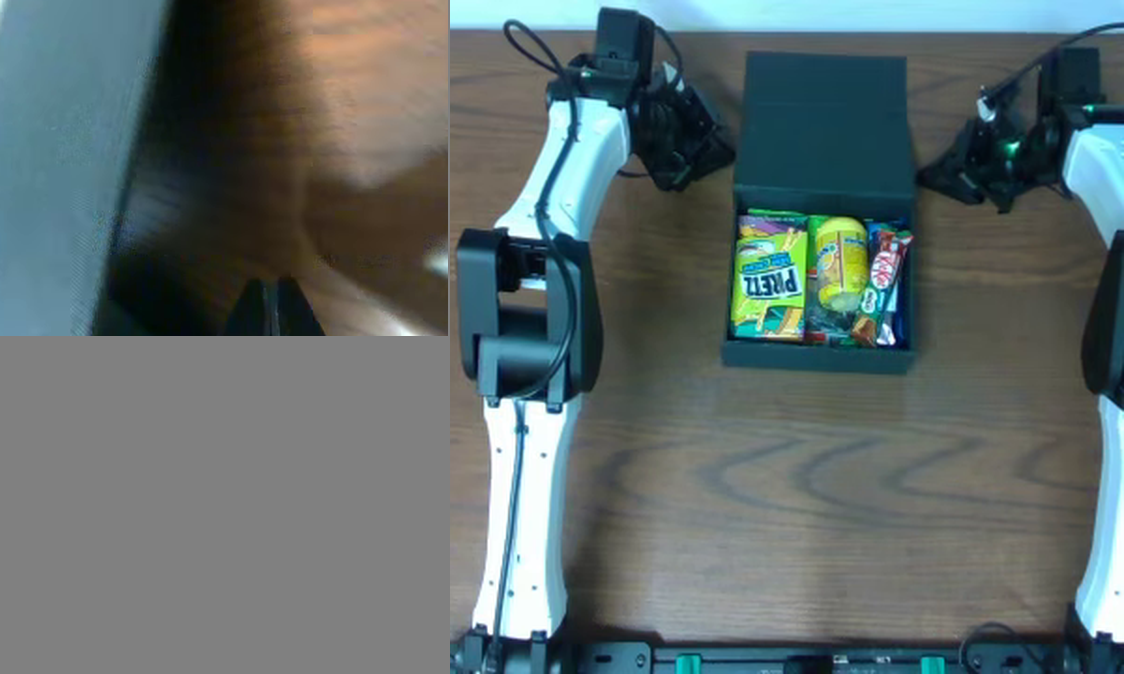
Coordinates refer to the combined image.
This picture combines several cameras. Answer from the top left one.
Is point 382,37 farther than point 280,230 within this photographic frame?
No

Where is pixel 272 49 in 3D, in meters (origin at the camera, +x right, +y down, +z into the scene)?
(0.010, -0.025, 0.093)

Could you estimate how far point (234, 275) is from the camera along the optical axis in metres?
0.133

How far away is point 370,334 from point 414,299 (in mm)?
16

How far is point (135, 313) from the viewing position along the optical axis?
0.714ft

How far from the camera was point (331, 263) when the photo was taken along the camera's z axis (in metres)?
0.097

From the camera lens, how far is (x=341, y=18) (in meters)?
0.076

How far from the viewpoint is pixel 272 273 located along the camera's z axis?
11.6 cm

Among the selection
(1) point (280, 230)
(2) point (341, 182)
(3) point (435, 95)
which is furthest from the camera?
(1) point (280, 230)

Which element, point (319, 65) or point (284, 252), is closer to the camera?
point (319, 65)

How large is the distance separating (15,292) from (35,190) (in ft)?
0.083

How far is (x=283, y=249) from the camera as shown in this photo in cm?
11.0

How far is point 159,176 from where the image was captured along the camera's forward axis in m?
0.156

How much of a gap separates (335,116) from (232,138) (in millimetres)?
36

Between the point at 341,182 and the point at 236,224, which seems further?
the point at 236,224

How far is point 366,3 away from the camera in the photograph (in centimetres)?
7.1

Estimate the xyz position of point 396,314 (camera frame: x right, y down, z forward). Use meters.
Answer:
(0.034, 0.029, 0.085)

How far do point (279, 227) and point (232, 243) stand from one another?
0.024 meters

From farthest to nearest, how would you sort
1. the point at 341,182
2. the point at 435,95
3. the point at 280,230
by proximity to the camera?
1. the point at 280,230
2. the point at 341,182
3. the point at 435,95

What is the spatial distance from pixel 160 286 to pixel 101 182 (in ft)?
0.349

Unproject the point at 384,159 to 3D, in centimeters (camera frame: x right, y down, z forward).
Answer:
(2.9, -0.2, 7.7)

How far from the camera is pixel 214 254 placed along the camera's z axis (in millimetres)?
139

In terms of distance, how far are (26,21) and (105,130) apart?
0.360ft
